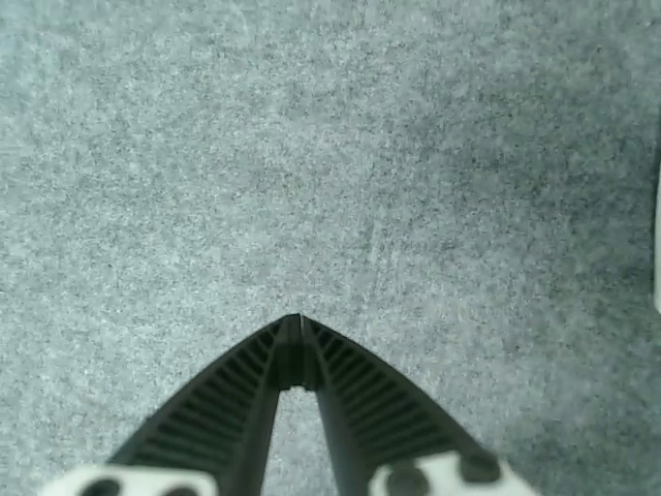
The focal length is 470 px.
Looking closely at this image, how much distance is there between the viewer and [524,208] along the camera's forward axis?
0.794ft

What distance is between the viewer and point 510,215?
243 millimetres

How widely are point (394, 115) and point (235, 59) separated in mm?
89

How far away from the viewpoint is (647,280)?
0.240 metres

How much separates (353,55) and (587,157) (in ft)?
0.426

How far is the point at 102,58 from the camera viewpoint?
255 millimetres

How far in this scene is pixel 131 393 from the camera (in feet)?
0.889

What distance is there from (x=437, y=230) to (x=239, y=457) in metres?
0.186

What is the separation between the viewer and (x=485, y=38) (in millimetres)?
236

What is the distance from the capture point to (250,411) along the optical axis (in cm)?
9.4

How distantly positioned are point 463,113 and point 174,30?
15.9cm

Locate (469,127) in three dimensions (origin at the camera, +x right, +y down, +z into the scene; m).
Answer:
(0.073, -0.063, 0.241)

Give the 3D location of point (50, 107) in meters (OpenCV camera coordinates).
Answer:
(-0.155, -0.079, 0.260)

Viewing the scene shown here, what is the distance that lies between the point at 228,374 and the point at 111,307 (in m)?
0.193

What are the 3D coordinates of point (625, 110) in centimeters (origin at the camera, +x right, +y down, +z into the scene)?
(14.8, -7.0, 23.4)

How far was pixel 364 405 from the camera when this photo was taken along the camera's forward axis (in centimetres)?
9.5

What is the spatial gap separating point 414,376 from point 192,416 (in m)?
0.183

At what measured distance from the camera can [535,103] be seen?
237mm
